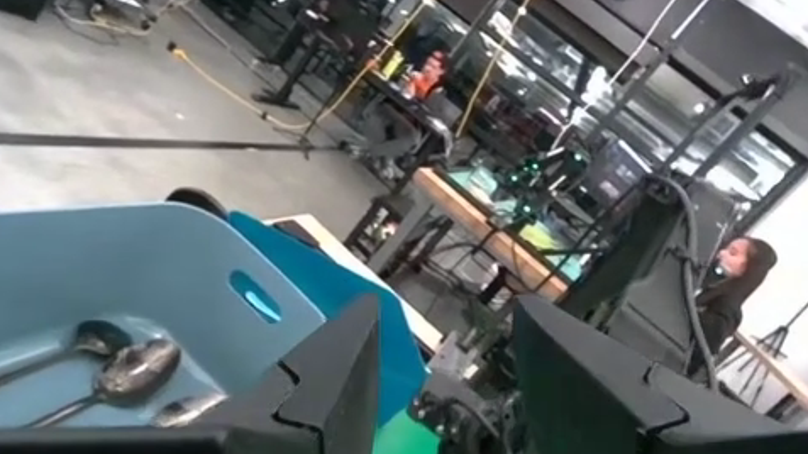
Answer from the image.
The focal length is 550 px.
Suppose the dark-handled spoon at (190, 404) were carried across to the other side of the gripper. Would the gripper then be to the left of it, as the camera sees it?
Yes.
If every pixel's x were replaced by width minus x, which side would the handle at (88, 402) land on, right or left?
Right.
